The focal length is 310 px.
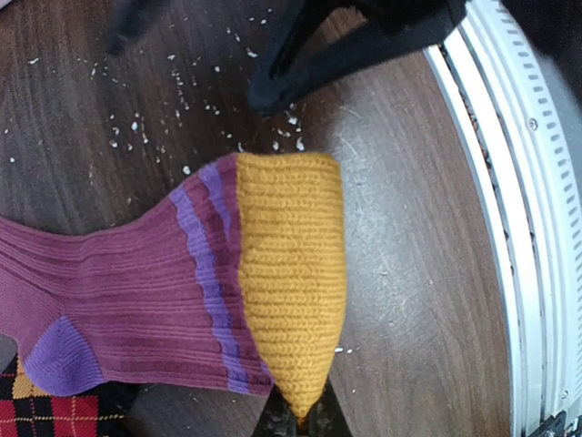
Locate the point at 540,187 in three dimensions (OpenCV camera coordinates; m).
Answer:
(0.192, -0.032, 0.190)

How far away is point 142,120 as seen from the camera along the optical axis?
14.5 centimetres

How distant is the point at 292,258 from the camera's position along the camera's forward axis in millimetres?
77

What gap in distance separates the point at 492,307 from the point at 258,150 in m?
0.190

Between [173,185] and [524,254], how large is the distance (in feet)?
0.799

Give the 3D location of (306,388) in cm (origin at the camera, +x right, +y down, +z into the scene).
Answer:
(0.2, 4.1, 7.1)

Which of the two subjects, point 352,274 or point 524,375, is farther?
point 524,375

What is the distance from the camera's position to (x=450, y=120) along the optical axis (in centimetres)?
17.6

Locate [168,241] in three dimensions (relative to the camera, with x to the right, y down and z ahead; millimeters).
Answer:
(-55, 6, 122)

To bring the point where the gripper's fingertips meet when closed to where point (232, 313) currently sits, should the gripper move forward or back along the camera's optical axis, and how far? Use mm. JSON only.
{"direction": "forward", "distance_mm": 22}

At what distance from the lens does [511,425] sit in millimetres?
200

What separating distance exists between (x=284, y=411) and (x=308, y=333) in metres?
0.022

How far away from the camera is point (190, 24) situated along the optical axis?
14.7 cm

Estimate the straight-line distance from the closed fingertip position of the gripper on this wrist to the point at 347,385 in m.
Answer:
0.091

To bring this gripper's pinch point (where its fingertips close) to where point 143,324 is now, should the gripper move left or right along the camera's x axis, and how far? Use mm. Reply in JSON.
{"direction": "left", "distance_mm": 74}

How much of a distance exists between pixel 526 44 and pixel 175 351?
34.5 cm

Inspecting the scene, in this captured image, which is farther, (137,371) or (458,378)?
(458,378)

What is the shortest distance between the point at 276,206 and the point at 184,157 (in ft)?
0.312

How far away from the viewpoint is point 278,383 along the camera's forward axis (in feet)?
0.237

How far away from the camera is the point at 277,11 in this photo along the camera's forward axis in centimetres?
15.6

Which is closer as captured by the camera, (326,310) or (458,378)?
(326,310)

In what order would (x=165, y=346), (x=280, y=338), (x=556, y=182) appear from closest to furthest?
(x=280, y=338) → (x=165, y=346) → (x=556, y=182)

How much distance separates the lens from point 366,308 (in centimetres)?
16.9

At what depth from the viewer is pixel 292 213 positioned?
0.258ft

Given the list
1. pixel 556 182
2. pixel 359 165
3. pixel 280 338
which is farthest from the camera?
pixel 556 182

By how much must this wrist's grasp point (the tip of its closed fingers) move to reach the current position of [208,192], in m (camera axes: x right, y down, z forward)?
(-0.033, -0.065, 0.011)

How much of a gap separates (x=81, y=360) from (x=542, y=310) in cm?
33.0
